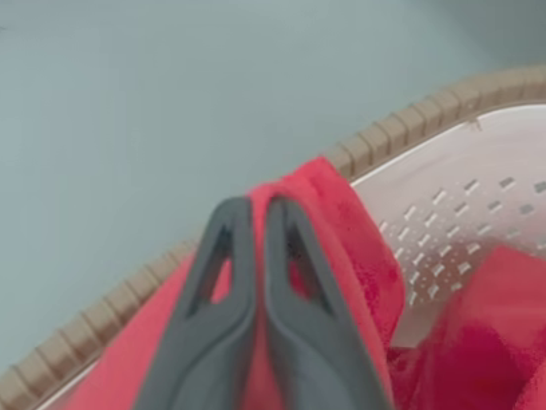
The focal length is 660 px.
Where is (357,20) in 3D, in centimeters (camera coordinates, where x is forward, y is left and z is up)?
(38.9, -5.2, 11.2)

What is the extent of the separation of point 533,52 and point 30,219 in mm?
298

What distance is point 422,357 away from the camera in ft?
0.818

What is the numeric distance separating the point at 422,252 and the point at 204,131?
0.152 m

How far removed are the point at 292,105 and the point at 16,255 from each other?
6.36 inches

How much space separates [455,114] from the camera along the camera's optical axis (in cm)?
18.7

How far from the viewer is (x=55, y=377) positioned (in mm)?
156

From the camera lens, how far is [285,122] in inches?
13.99

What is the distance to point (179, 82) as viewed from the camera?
364mm

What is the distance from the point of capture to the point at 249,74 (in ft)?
1.208

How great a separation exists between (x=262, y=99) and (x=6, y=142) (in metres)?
0.140

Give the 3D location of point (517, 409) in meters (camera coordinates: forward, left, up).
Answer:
(0.181, -0.065, -0.054)

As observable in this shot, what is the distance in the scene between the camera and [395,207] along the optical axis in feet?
0.684

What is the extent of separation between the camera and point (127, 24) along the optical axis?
381 millimetres

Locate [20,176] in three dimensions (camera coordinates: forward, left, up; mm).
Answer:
(336, 130, 15)

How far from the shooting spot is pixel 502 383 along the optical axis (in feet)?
0.668
